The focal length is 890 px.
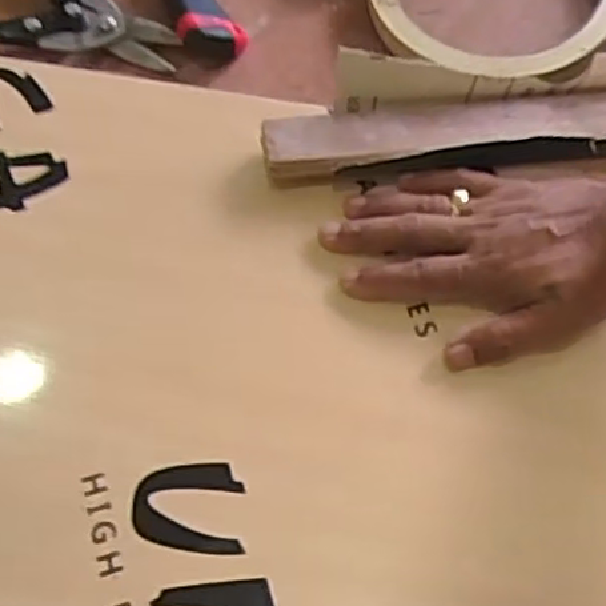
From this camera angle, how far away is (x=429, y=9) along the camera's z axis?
25.20 inches

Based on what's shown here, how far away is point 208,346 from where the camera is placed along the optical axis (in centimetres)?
52.0

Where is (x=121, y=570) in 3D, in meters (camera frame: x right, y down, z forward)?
(-0.090, 0.134, 0.451)

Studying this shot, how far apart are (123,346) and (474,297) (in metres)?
0.205

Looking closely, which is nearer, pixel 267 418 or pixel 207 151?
pixel 267 418

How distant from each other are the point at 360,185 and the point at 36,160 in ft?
0.691

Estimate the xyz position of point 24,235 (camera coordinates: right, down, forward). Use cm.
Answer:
(-17.0, -4.2, 55.6)

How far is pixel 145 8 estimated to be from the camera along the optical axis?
0.682m

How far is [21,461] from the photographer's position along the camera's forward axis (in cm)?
48.3

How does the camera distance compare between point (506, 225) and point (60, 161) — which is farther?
point (60, 161)

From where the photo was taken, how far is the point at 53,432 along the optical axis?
49.5 centimetres

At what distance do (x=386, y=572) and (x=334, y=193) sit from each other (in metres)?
0.234

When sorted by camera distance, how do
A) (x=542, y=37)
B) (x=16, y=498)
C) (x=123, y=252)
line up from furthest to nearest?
(x=542, y=37)
(x=123, y=252)
(x=16, y=498)

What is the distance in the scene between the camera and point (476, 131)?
0.536 metres

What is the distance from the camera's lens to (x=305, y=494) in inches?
18.24

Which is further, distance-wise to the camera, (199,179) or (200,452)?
(199,179)

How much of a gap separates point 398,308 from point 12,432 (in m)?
0.225

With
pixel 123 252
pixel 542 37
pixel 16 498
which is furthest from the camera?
pixel 542 37

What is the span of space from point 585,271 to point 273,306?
180mm

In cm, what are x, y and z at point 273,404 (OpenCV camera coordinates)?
(-1.6, 5.6, 49.4)

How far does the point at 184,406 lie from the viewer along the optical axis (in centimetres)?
49.9

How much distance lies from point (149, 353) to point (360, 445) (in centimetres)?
13.5

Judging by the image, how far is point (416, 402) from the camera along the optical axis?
0.486 metres
